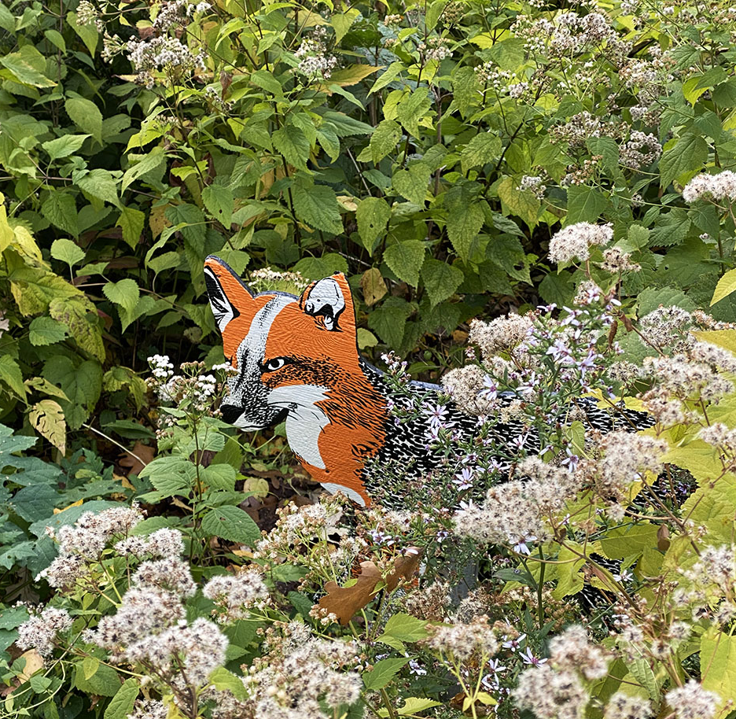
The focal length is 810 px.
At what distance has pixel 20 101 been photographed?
3.32m

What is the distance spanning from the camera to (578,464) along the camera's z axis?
40.9 inches

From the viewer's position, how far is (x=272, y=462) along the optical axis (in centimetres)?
253

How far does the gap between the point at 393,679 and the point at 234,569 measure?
0.94 meters

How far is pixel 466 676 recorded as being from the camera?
3.38ft

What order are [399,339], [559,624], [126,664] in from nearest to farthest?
1. [559,624]
2. [126,664]
3. [399,339]

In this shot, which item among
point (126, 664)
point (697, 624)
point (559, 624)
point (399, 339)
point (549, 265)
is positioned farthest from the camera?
point (549, 265)

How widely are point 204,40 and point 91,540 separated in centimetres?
203

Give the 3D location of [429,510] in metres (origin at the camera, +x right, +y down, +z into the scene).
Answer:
(0.10, 0.25, 1.35)

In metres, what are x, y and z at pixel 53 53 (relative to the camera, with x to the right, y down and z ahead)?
(-1.25, -1.22, 3.25)

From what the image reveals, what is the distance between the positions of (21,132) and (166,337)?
876 mm

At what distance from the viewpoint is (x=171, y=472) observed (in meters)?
1.63

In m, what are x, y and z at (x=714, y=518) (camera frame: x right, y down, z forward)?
(0.48, 0.22, 1.13)

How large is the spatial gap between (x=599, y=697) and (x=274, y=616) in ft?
2.14

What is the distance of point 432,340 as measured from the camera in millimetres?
3101

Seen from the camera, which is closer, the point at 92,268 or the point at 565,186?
the point at 565,186

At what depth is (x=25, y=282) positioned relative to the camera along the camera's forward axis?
8.32ft

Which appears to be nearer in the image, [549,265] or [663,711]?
[663,711]

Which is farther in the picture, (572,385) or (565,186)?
(565,186)

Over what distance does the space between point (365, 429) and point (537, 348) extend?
63cm

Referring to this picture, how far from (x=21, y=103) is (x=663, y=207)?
2537 millimetres

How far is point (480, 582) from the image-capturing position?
5.43 ft

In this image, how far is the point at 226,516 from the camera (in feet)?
5.33
